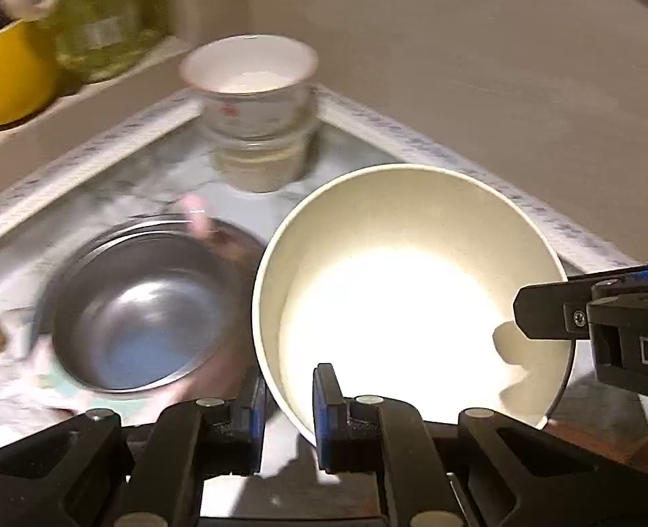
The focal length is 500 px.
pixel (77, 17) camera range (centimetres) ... 34.3
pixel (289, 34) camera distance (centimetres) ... 46.4
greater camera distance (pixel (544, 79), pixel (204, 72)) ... pixel (204, 72)
